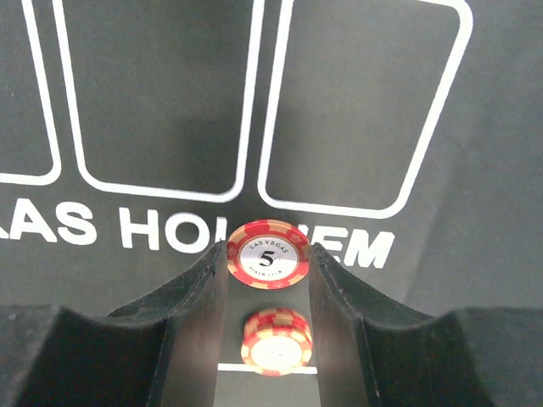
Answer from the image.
shallower of pixel (318, 287) and pixel (282, 65):
pixel (318, 287)
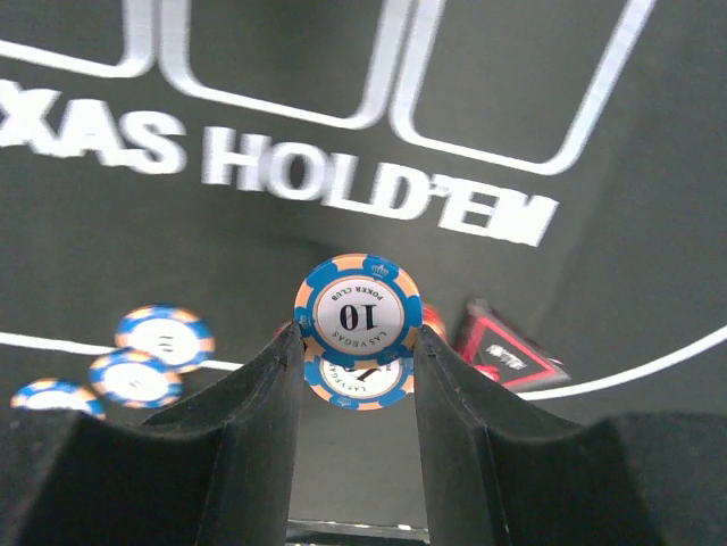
shallower of pixel (189, 17) and pixel (28, 353):
pixel (189, 17)
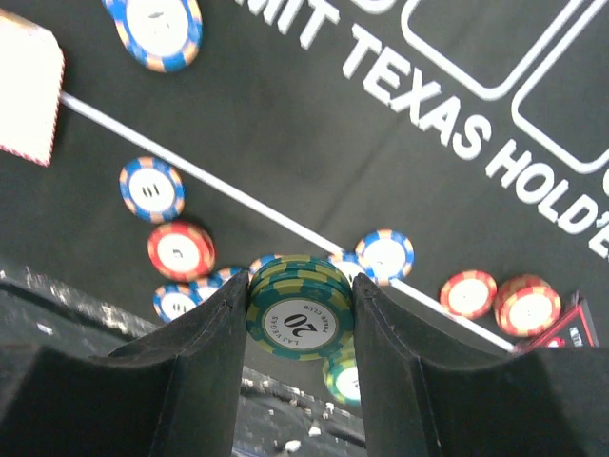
shallower of pixel (263, 437) and pixel (157, 187):
pixel (157, 187)
